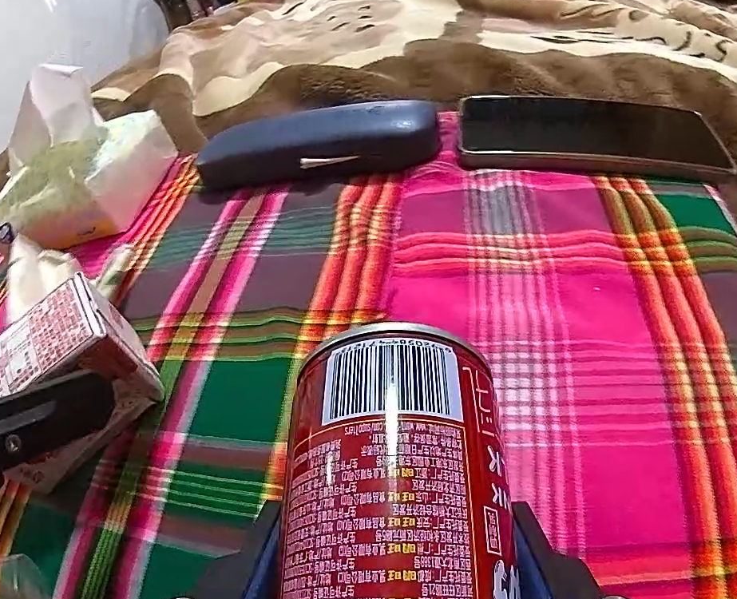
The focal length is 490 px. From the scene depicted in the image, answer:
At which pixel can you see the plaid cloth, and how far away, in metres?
[603,343], 0.153 metres

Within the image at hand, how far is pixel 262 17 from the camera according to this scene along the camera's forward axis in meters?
1.078

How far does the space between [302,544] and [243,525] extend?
0.206 feet

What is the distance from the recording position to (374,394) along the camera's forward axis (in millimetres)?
95

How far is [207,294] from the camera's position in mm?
219

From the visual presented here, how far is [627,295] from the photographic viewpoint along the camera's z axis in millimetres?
167

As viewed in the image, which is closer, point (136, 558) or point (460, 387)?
point (460, 387)

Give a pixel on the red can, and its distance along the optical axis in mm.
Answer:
(395, 543), 75 mm

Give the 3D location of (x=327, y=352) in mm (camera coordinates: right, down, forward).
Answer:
(-9, 12, 108)

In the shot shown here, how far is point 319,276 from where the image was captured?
209 mm

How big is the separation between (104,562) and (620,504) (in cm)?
16.4

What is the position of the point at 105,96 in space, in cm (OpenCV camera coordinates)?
(-39.1, -32.4, 62.3)

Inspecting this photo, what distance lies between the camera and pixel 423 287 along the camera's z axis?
190 mm

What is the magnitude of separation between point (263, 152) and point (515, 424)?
205 mm

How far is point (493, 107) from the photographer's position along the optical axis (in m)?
0.277

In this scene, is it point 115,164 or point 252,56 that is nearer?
point 115,164

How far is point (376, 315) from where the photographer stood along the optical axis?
0.184 m

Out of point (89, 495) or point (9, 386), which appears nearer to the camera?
point (9, 386)

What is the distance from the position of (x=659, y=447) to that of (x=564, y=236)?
0.102 m
